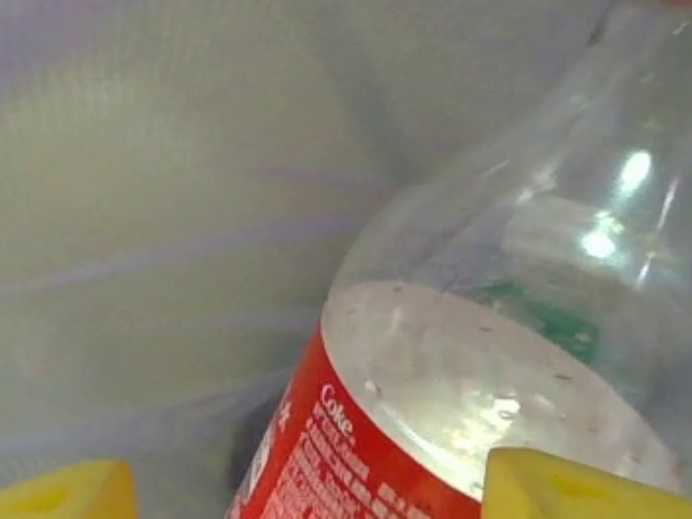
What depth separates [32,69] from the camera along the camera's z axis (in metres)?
0.145

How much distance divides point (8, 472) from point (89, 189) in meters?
0.077

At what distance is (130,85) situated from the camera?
0.159 metres

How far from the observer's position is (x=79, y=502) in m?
0.078

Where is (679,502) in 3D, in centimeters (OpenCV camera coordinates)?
(3.2, 2.4, 7.9)

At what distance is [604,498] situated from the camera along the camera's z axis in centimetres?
8.0

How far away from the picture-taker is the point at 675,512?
77mm

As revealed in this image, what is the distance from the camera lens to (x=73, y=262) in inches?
7.23

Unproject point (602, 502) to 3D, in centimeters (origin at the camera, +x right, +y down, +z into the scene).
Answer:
(2.5, 2.4, 7.9)

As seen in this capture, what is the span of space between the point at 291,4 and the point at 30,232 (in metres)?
0.078

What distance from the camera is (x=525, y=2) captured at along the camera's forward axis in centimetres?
15.5

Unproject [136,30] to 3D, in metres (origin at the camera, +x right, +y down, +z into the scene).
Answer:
(-0.042, -0.046, 0.147)

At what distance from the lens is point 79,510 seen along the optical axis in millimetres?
77

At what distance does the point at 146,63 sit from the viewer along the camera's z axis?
15.6 cm

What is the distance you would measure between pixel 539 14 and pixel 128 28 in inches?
3.32
